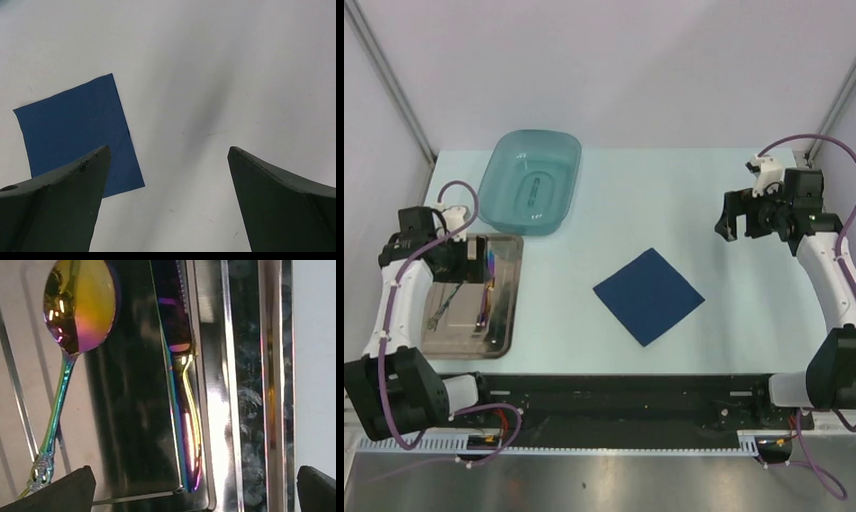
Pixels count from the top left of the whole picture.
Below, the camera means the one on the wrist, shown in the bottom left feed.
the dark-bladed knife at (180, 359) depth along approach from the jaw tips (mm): 117
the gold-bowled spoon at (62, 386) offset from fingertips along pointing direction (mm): 100
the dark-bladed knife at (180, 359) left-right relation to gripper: left
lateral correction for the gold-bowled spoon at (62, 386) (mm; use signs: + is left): 92
